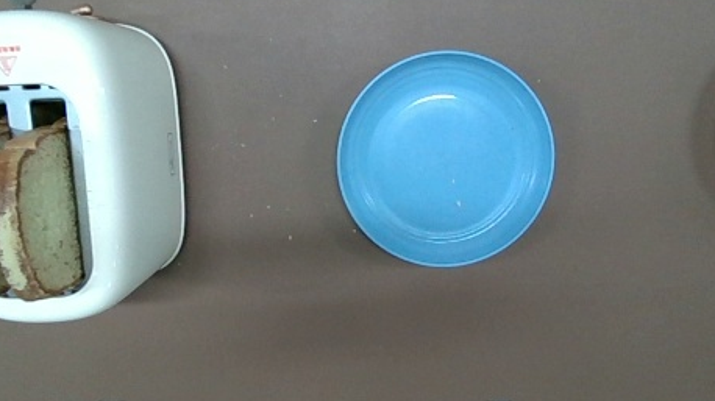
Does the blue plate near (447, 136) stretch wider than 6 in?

Yes

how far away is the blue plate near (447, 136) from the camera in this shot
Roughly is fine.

56 cm from the camera.

